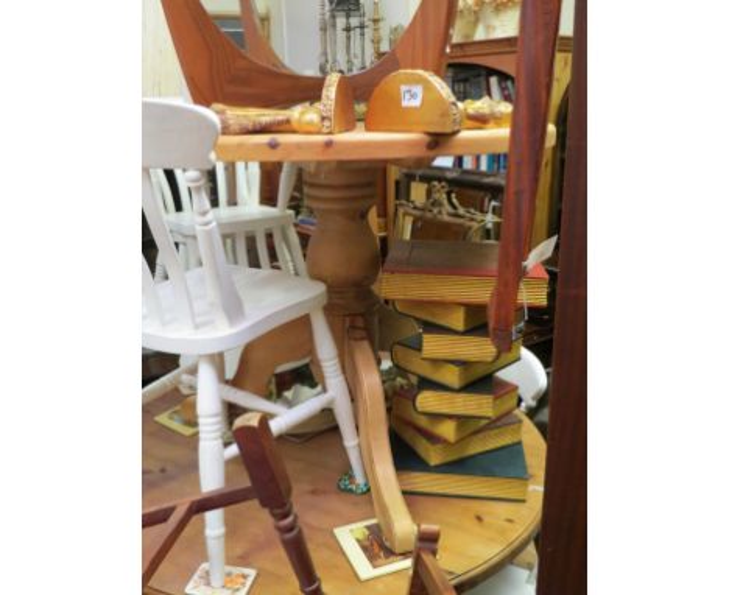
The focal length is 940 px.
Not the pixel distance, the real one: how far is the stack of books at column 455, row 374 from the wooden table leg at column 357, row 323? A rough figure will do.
0.3 m
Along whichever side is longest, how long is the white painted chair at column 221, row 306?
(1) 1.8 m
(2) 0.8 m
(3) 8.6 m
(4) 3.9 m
(2) 0.8 m
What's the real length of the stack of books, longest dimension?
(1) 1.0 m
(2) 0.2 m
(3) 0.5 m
(3) 0.5 m
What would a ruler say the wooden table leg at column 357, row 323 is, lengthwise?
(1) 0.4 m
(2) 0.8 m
(2) 0.8 m
